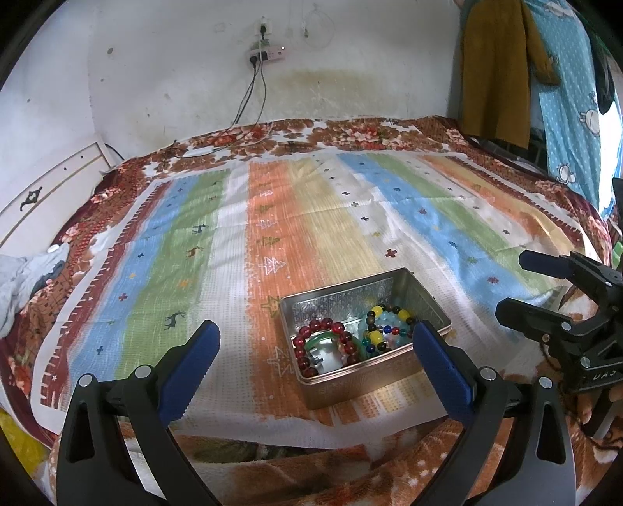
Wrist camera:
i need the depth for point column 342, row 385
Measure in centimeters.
17.1 centimeters
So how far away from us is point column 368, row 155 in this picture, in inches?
32.5 inches
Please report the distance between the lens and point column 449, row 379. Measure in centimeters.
6.9 centimeters
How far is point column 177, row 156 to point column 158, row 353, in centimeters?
97.5 centimeters
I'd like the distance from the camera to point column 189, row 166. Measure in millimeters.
816 millimeters
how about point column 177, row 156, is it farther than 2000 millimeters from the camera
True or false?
false
